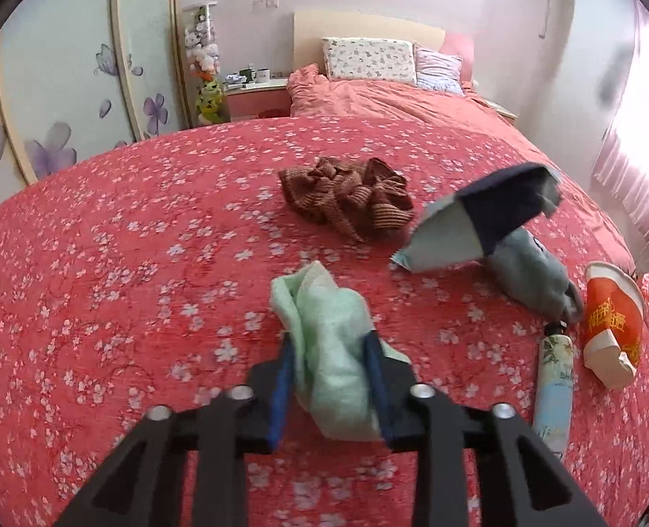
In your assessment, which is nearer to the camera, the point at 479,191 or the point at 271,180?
the point at 479,191

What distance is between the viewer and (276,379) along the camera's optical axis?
0.08 meters

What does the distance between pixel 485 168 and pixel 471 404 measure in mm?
284

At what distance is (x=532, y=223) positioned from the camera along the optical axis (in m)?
0.22

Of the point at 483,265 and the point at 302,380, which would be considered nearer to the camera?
the point at 302,380

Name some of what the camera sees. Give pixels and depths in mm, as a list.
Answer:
- brown checked cloth (345, 194): 164 mm
- pale green cloth (332, 336): 103 mm
- red flowered bedspread (131, 274): 158 mm
- grey sock (533, 274): 136 mm
- dark blue snack bag (479, 220): 134 mm

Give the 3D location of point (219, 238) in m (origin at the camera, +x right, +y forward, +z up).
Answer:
(-0.073, 0.182, 0.018)

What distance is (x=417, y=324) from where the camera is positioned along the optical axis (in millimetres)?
144

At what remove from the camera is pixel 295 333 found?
11.1 cm

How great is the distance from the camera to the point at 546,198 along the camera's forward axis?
10.0cm

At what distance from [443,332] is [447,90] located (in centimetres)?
212.7

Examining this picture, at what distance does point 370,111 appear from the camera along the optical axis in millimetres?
1114

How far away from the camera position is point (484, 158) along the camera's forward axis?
1.001ft

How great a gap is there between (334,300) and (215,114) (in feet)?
6.85

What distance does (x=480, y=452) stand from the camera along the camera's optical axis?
5.8cm

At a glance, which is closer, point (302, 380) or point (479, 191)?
point (302, 380)

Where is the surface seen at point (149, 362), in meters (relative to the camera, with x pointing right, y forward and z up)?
(-0.095, 0.120, -0.052)

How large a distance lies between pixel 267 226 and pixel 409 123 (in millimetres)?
298
